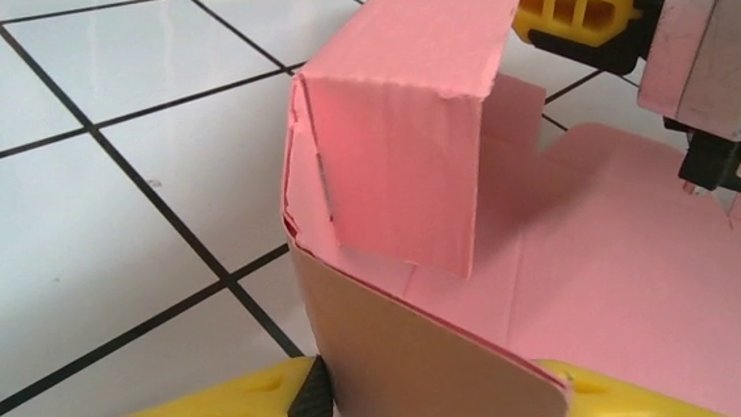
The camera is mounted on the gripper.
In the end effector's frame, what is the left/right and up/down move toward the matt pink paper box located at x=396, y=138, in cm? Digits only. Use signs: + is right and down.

-0.6, -3.6

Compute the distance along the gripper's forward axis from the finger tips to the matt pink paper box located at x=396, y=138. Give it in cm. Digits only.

3.0

